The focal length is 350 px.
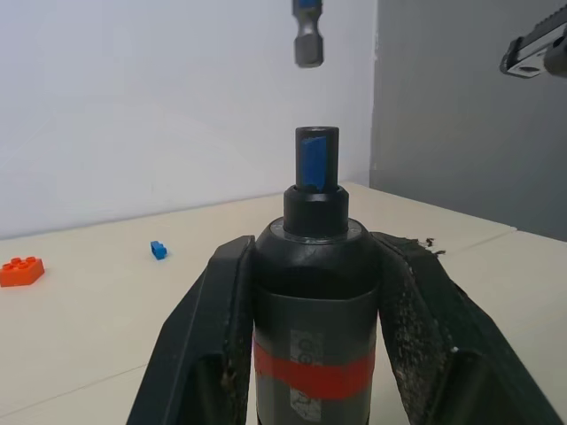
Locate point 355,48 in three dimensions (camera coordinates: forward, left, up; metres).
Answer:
(0.841, -0.168, 0.394)

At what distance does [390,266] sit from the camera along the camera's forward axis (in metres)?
0.081

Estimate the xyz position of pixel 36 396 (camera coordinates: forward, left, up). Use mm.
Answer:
(253, 182, -135)

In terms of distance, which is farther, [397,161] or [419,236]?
[397,161]

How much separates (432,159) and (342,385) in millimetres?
817

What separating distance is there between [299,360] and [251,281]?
0.072 ft

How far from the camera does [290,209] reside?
0.282 ft

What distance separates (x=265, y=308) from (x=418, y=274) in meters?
0.036

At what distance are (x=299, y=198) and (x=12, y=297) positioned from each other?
447 mm

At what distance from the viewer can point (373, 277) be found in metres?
0.084

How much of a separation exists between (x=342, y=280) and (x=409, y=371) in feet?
0.074

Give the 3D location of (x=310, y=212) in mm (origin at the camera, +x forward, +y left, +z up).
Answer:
(82, -6, 0)

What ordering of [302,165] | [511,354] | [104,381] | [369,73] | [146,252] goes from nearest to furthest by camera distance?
[511,354] < [302,165] < [104,381] < [146,252] < [369,73]

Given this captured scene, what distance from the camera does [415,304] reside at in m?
0.067

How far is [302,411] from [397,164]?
2.864 ft

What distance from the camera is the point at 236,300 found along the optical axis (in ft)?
0.226

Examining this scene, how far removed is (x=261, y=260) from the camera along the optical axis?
0.085 metres

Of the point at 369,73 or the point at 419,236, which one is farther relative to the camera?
the point at 369,73

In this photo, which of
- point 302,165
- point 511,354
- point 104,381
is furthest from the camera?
point 104,381

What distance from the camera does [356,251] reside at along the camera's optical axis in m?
0.082

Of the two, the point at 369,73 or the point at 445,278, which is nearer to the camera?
the point at 445,278

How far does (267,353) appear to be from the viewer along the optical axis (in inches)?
3.48

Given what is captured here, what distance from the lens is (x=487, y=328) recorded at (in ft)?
0.205
